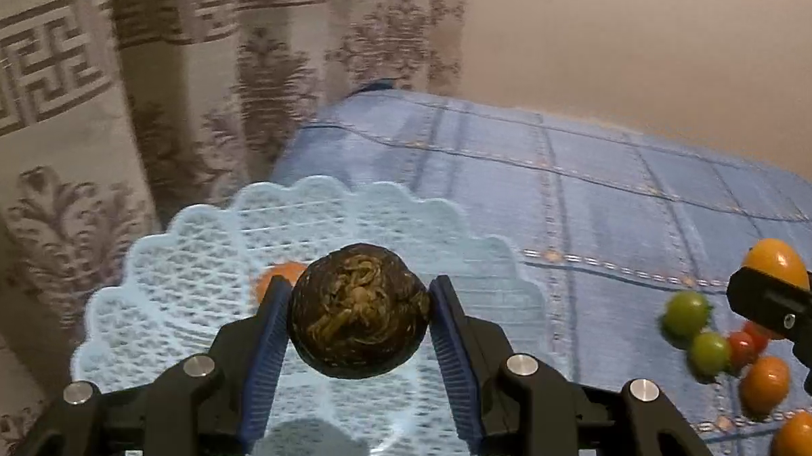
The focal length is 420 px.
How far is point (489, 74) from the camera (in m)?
1.100
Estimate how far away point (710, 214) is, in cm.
32.0
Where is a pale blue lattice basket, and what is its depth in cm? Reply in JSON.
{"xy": [145, 314], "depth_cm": 19.2}
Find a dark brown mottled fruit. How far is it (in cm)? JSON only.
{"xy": [357, 311], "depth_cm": 10.4}
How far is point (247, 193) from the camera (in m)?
0.250
